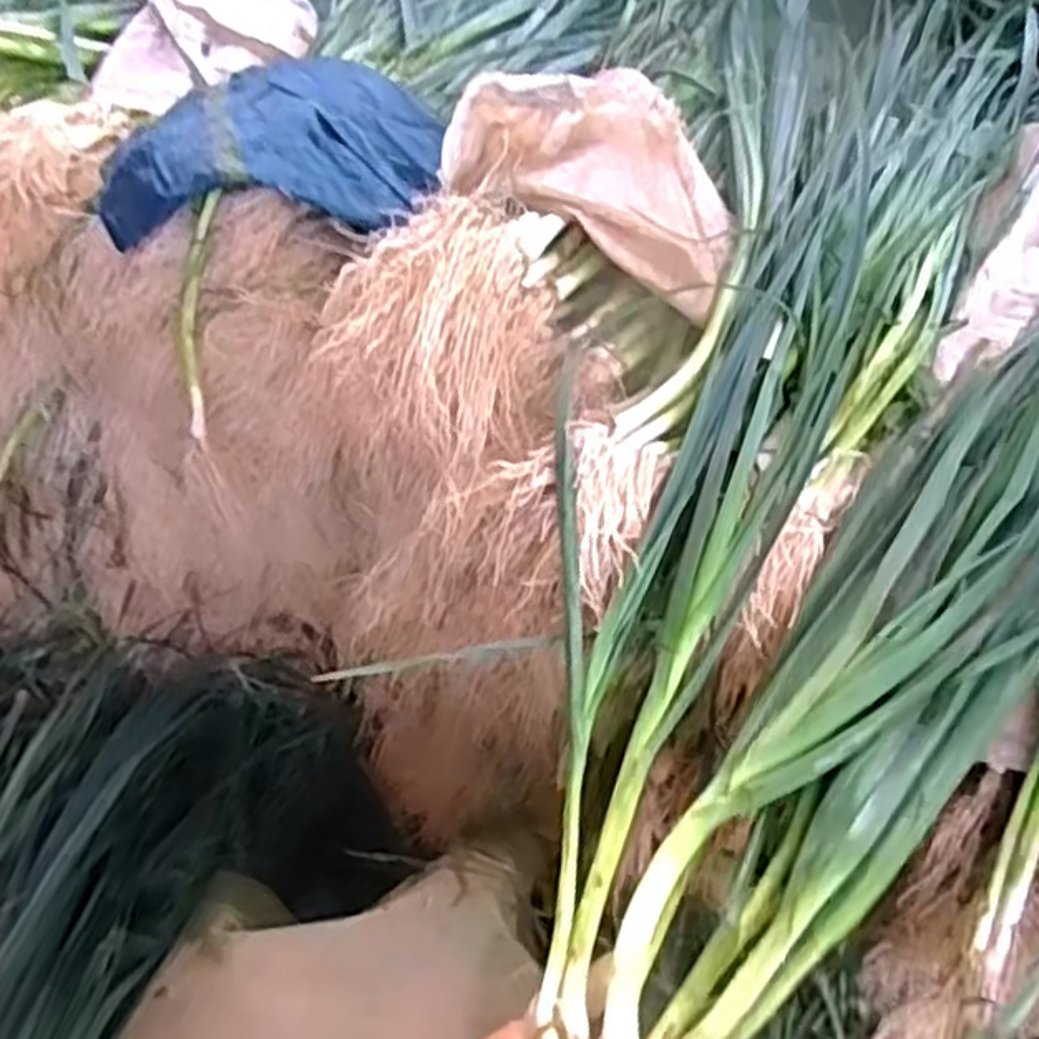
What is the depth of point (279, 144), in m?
0.723
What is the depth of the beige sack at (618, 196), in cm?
66.4
